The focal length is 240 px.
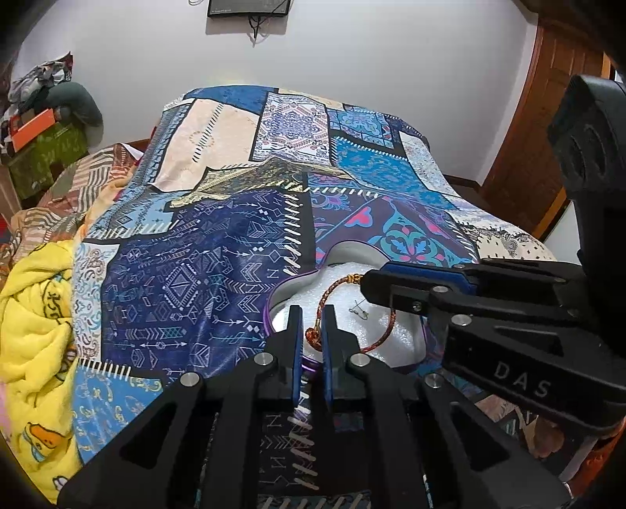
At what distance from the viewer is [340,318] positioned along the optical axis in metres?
0.143

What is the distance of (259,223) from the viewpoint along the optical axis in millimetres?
204

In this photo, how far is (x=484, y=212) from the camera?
0.427m

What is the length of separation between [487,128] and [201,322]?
2277 mm

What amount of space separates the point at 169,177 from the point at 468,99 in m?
1.925

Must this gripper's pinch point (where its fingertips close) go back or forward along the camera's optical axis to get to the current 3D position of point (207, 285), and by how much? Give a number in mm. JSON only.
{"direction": "forward", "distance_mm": 25}

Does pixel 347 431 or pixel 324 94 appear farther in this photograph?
pixel 324 94

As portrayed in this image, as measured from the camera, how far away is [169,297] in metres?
0.151

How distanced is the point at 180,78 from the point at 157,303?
135.0cm

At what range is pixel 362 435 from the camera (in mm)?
108

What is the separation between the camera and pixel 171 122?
38.5 centimetres

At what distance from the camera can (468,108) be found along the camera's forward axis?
1289 millimetres

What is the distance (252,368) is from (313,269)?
118mm

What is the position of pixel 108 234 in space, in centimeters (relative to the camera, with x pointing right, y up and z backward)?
(-24.0, 2.1, -20.5)

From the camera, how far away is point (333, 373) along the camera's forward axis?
0.073m

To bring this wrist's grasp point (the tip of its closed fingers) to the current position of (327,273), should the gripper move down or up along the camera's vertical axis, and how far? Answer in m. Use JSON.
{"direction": "up", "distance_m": 0.021}

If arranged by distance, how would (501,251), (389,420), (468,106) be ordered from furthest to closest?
1. (468,106)
2. (501,251)
3. (389,420)

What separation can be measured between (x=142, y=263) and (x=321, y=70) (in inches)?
52.81

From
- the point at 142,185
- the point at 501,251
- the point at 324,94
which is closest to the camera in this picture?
the point at 501,251

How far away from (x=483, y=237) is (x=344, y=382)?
294 mm

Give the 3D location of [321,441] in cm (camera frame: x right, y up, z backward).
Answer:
(0.4, -10.5, -10.4)

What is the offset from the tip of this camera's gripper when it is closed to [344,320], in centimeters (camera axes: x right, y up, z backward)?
(1.9, -0.7, -1.2)

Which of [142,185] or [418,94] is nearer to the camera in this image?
[142,185]

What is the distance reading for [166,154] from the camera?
1.123 ft

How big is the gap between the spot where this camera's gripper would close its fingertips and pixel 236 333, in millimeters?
54

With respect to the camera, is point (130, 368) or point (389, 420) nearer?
point (389, 420)

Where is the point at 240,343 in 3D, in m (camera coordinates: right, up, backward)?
(-0.046, -0.058, -0.139)
